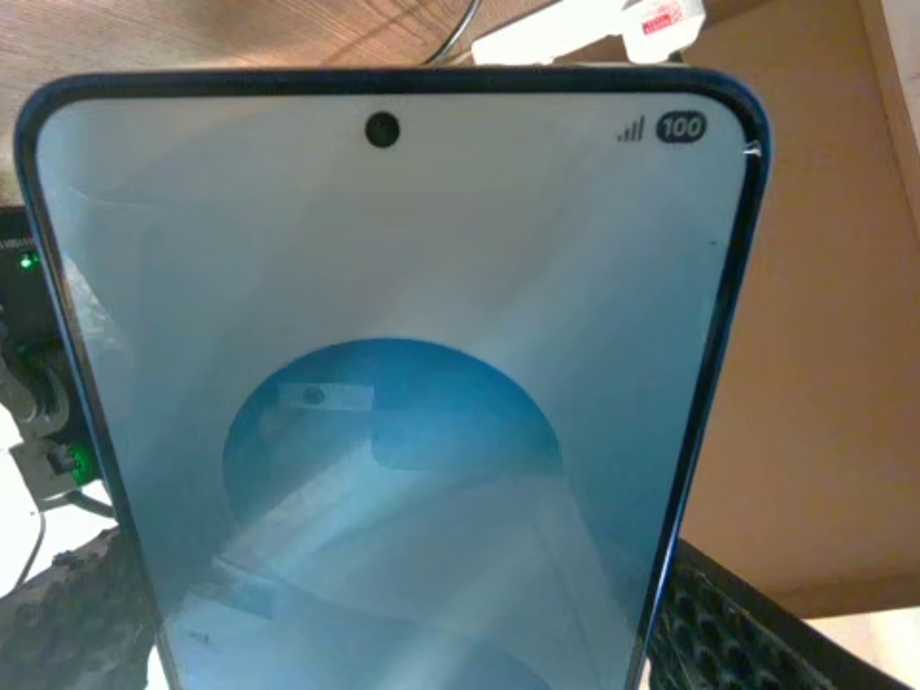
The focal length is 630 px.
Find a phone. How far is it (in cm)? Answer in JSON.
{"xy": [395, 267], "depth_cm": 6.7}
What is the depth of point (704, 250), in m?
0.07
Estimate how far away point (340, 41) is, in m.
0.36
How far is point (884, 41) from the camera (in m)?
0.72
